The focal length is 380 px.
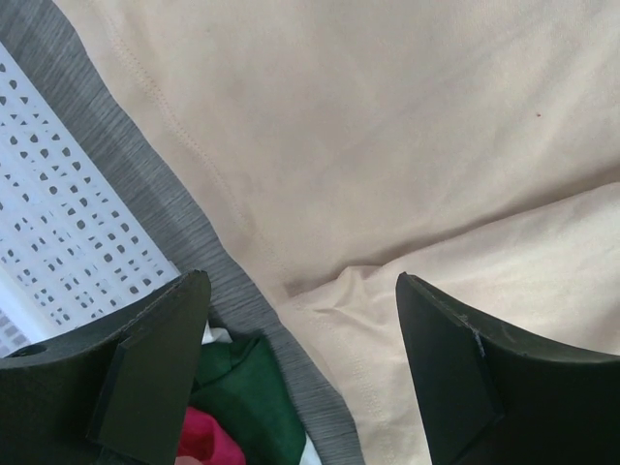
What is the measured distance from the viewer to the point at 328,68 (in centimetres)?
17.1

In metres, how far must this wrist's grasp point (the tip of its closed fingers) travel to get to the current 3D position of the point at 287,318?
0.095

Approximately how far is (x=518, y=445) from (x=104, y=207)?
25.2cm

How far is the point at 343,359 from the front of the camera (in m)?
0.238

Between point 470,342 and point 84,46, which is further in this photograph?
point 84,46

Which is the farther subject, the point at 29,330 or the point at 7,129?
the point at 29,330

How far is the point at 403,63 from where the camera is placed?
16.1 centimetres

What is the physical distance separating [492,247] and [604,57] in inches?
3.37

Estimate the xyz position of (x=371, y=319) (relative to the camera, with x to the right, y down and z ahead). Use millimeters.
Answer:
(34, 48, 217)

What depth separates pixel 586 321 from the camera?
18.2cm

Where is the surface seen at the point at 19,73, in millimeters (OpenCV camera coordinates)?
(-168, -93, 217)

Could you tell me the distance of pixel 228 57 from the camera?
0.601 ft

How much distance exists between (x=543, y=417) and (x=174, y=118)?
0.207 meters

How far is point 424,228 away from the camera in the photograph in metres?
0.189

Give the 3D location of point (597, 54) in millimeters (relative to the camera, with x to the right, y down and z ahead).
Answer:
(105, -66, 139)

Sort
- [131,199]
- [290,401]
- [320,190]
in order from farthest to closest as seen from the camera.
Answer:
[290,401], [131,199], [320,190]

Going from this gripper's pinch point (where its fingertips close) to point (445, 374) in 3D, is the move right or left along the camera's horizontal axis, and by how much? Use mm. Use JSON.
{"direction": "right", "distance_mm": 38}

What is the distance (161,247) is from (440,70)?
0.644ft

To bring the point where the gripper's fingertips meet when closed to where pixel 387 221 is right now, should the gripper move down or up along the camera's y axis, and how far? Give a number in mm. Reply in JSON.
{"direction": "up", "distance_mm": 25}

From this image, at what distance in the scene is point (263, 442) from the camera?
26.2 cm

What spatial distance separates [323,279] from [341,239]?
0.030m

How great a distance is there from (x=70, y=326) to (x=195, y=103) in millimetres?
230

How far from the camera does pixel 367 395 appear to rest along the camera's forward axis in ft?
0.793

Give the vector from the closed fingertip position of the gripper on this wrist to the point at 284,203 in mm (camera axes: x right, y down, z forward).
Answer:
(-11, -35, 59)

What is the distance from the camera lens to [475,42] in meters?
0.149

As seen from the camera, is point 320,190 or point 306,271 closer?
point 320,190

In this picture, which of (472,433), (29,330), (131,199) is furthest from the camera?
(29,330)
